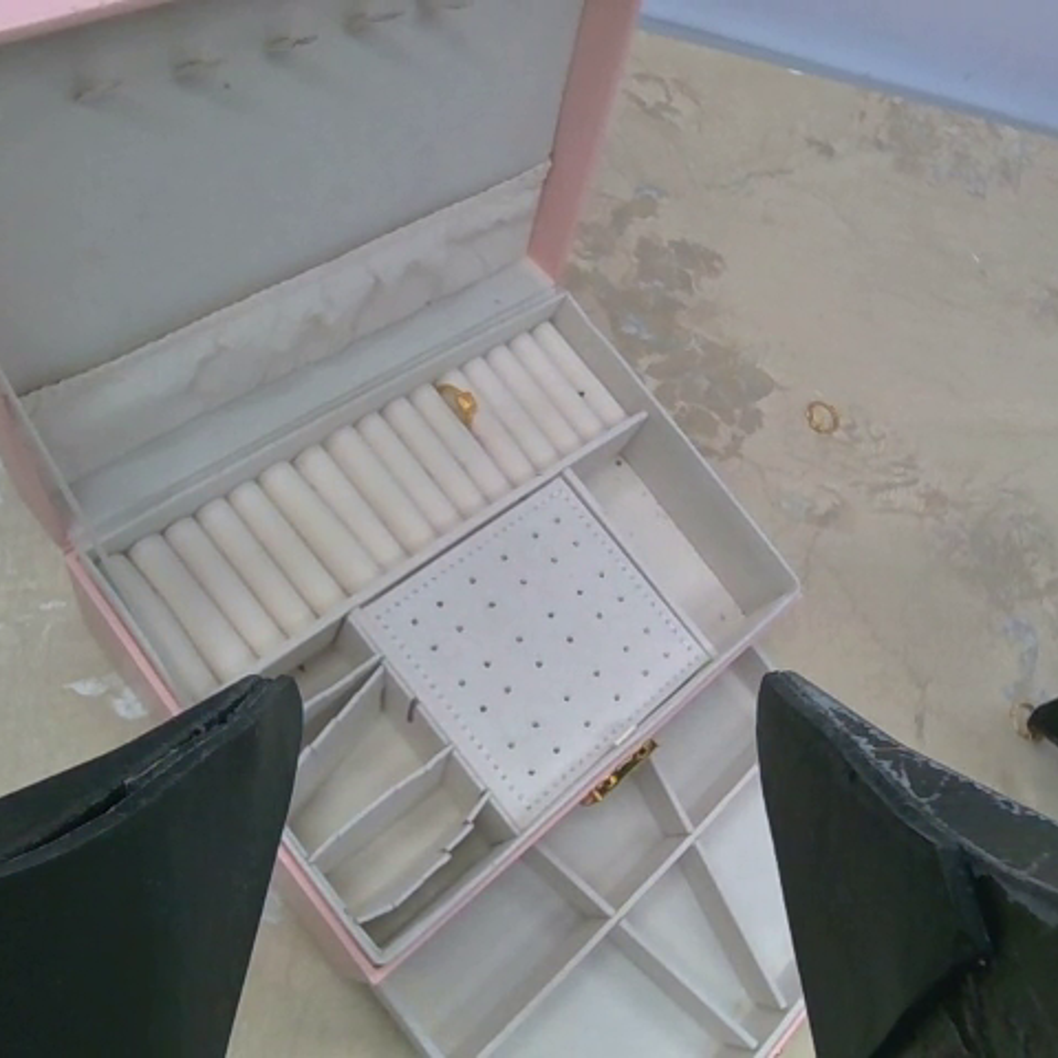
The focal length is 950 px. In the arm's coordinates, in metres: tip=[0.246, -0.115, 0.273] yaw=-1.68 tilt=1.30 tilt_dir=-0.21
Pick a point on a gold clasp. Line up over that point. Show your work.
Gold clasp: pixel (609, 783)
Spot straight below the gripper: (346, 848)
Gap right in the picture ≈ 0.092 m
Gap up in the picture ≈ 0.027 m
Picture right, in the arm's axes = (cos(yaw), sin(yaw)) = (cos(-1.68), sin(-1.68)) = (-0.109, -0.994)
Picture up, in the arm's axes = (-sin(yaw), cos(yaw)) = (0.994, -0.109)
Move = gap right × picture right + gap up × picture up = 0.092 × (-0.109, -0.994) + 0.027 × (0.994, -0.109) = (0.017, -0.094) m
Target = tip + move = (0.246, -0.115) + (0.017, -0.094) = (0.263, -0.209) m
Distance to move = √(0.017² + (-0.094)²) = 0.096 m
Lined up before moving (within 0.02 m)? 0.096 ≥ 0.02, so no
